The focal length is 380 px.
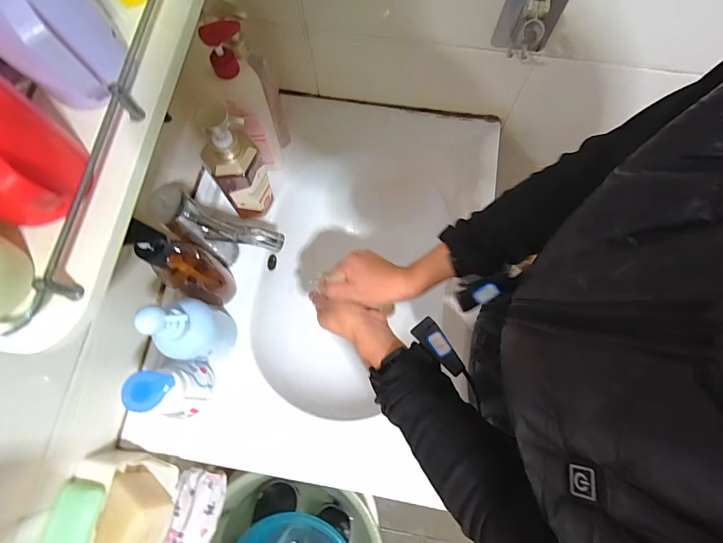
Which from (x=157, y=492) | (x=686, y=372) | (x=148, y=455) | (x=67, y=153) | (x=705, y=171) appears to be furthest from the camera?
(x=148, y=455)

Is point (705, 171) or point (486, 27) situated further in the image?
point (486, 27)

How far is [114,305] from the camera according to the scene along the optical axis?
508 millimetres

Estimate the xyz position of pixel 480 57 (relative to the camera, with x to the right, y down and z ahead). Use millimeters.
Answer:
(172, -309, 552)

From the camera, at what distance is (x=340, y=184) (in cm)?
70.6

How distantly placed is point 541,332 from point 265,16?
559 mm

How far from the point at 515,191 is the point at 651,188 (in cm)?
22.0

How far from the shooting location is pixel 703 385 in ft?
0.537

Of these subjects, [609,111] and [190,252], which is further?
[609,111]

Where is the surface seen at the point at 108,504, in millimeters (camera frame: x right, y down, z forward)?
(-293, 270, 442)

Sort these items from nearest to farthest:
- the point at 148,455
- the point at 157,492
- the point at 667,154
the point at 667,154, the point at 157,492, the point at 148,455

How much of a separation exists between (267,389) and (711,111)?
1.833 feet

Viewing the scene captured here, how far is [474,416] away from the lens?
0.371 m

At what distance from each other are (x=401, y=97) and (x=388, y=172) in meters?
0.126

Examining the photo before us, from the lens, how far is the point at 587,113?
1.994 ft

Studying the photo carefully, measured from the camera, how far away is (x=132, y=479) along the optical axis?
1.565 ft

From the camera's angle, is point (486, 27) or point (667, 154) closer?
point (667, 154)

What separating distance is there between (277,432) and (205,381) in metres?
0.126

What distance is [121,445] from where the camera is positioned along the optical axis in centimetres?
52.3

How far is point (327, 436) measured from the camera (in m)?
0.547

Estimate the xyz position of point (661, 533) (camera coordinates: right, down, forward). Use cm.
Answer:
(12.5, 10.9, 15.9)

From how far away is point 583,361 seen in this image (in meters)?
0.223
